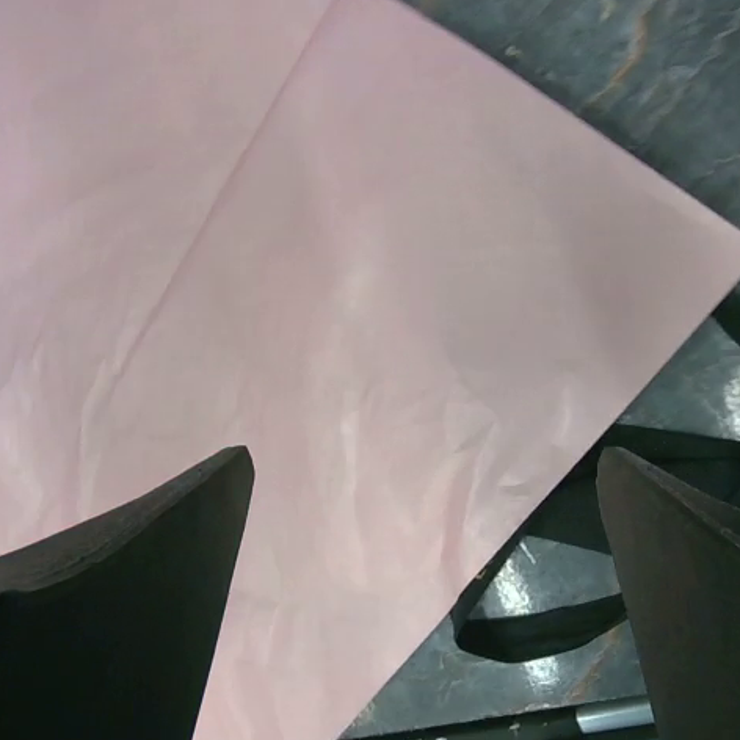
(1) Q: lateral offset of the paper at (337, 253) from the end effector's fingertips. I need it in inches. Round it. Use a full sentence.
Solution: I need to move sideways to line up with the paper at (337, 253), and the move is 2 inches to the left.
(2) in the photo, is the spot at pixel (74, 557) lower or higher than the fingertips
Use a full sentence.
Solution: In the photo, the spot at pixel (74, 557) appears lower than the fingertips.
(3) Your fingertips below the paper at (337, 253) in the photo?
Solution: Yes.
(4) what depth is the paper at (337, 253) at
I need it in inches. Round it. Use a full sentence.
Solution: The distance from the camera to the paper at (337, 253) is 13 inches.
